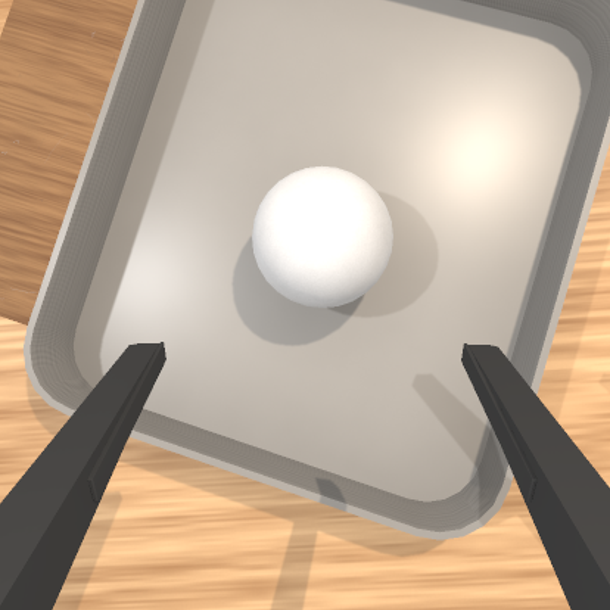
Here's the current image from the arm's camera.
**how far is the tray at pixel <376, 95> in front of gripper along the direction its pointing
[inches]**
6.6 inches

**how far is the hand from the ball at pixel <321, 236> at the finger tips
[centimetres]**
7.7 centimetres

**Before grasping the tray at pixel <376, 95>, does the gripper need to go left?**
no

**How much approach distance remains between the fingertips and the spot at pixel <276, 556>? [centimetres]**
6.4 centimetres

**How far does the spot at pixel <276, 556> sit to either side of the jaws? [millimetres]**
19 millimetres left

